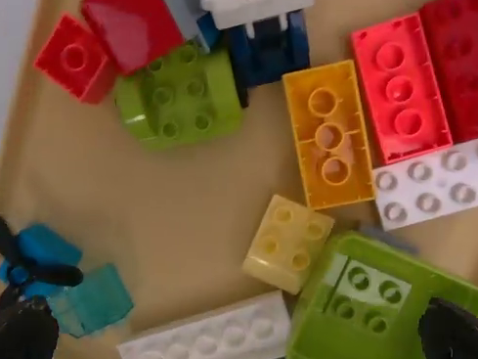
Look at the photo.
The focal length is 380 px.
To reach the black propeller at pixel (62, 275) starting at the orange-yellow brick at pixel (322, 94), which would be the wrong way to move in the image, right or left?
Right.
From the camera's view, which side of the studs-up white brick at pixel (465, 176) faces away from the black propeller, right or left, so a sideways reach there won't hit the black propeller?
Right.
Scanning the image left to right, which of the orange-yellow brick at pixel (322, 94) or the studs-up white brick at pixel (465, 176) would the arm reach last?
The studs-up white brick.
